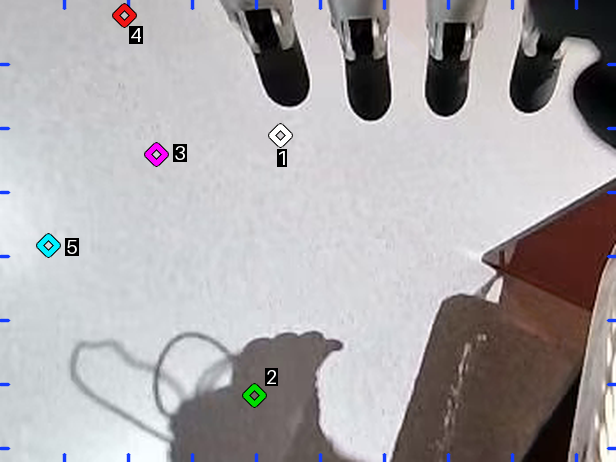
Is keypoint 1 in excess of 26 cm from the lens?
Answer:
yes
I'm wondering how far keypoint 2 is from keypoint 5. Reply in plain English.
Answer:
They're about 23.0 cm apart.
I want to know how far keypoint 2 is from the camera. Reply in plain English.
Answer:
About 51.0 cm.
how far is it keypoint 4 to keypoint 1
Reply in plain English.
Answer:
approx 21.7 cm
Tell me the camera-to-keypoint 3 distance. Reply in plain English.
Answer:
Somewhere near 59.2 cm.
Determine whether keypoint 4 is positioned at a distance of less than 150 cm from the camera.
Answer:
yes
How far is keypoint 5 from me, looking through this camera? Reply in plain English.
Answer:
Estimated at 53.7 cm.
